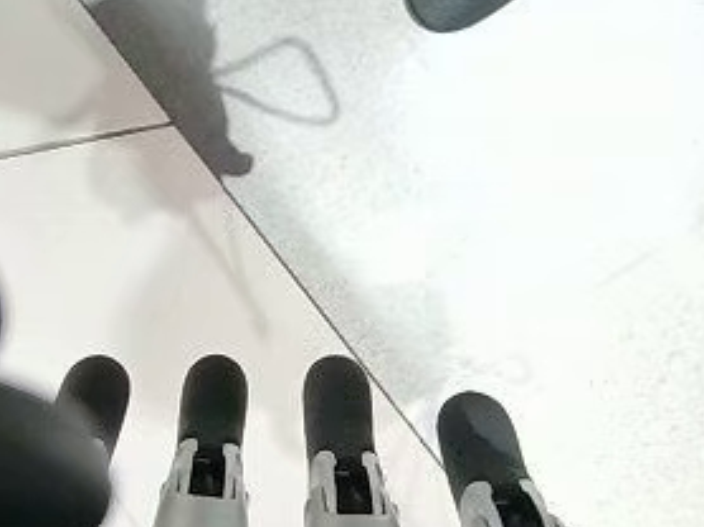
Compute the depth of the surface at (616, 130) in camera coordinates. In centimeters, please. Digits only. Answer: 62.5
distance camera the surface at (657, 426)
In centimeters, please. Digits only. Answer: 67.2
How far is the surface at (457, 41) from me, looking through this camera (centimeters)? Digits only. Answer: 62.2
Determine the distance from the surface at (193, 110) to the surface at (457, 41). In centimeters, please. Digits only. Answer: 21.1
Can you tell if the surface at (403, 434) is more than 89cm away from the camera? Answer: no
